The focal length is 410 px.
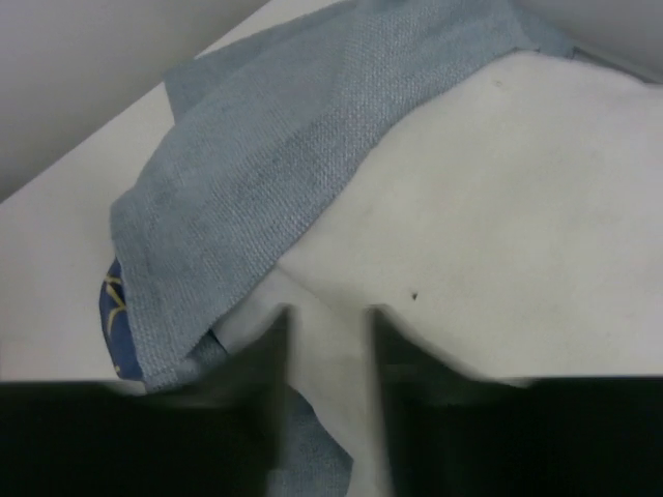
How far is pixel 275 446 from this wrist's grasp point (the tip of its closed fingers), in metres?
0.051

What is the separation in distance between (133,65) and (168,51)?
0.060 metres

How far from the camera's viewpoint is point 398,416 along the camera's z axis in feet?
0.307

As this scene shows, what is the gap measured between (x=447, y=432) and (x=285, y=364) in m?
0.081

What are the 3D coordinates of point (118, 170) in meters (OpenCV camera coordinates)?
(-0.272, -0.101, 0.505)

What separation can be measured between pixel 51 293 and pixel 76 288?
0.100ft

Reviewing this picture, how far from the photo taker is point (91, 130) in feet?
2.119

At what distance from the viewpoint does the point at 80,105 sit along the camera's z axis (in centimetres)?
61.6

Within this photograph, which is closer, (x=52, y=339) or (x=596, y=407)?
(x=596, y=407)

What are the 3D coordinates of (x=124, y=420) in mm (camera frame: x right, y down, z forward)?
(-21, 17, 40)

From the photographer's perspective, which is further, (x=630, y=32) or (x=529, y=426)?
(x=630, y=32)

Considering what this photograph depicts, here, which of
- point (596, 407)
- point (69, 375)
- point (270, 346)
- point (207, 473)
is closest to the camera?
point (596, 407)

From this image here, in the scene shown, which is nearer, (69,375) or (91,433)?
(91,433)

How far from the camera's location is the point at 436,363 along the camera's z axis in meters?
0.089

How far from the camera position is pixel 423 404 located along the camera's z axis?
6.8 cm

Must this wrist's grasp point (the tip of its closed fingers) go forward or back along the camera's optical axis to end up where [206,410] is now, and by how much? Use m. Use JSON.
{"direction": "back", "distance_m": 0.093}

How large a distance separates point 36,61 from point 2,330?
0.368 meters

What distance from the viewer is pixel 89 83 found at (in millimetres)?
608

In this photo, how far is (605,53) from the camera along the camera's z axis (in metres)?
0.460

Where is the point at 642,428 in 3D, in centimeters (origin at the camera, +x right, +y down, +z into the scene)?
(2.4, 1.4, 3.1)

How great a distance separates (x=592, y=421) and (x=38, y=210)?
61.8cm

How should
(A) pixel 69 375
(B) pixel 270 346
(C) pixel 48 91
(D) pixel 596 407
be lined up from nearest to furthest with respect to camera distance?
(D) pixel 596 407 < (B) pixel 270 346 < (A) pixel 69 375 < (C) pixel 48 91

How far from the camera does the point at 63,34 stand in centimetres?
55.2

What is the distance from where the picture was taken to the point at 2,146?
58.4 centimetres

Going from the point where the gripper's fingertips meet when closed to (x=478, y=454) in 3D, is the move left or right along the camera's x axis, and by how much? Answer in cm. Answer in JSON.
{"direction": "right", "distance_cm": 2.0}

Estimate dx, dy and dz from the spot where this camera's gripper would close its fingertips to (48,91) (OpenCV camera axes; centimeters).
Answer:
(-41.3, -25.3, 43.0)

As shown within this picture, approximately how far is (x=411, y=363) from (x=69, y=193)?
55.4cm
